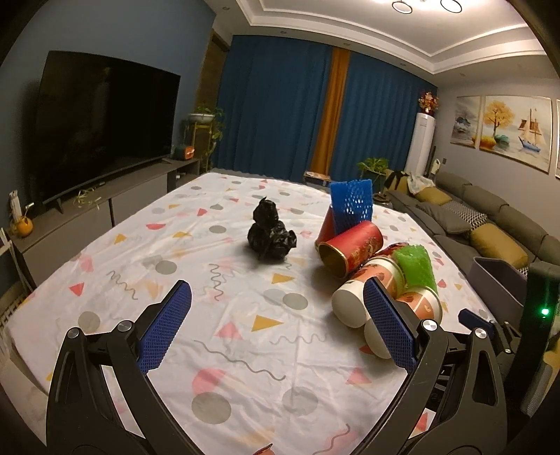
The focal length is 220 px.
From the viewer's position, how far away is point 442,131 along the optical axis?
246.8 centimetres

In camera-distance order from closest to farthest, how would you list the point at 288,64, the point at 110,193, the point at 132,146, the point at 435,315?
the point at 435,315 → the point at 110,193 → the point at 132,146 → the point at 288,64

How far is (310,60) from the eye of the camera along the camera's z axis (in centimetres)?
263.3

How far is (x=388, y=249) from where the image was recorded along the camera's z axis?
0.925ft

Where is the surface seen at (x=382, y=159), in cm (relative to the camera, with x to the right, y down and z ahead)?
(81.9, -50.4, 148.3)

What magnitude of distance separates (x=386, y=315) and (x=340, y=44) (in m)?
3.786

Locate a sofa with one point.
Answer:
(516, 225)

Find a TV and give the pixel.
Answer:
(101, 125)

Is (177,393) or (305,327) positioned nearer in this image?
(177,393)

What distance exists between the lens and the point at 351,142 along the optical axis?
3.108 m

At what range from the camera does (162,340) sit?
0.234 feet

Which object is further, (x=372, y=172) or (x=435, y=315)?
(x=372, y=172)

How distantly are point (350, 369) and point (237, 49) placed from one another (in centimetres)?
397.5

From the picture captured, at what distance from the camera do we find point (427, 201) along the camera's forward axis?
213.4cm

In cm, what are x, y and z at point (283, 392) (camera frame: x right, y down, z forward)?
(0.5, 15.2, 14.7)

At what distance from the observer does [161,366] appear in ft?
0.459

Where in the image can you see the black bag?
[270, 236]

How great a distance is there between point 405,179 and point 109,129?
3.325 metres

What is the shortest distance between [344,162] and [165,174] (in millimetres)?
2682

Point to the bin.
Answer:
(500, 280)

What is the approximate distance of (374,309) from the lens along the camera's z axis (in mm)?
97
